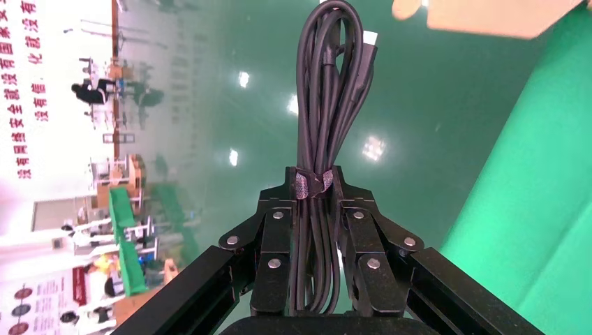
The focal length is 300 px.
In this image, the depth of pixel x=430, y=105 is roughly 447 mm.
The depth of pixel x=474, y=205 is 363 mm.
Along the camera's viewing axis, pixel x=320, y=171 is 152 mm out.
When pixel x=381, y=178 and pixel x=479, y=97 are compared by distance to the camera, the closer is pixel x=479, y=97.
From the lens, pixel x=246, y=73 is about 834 mm away.
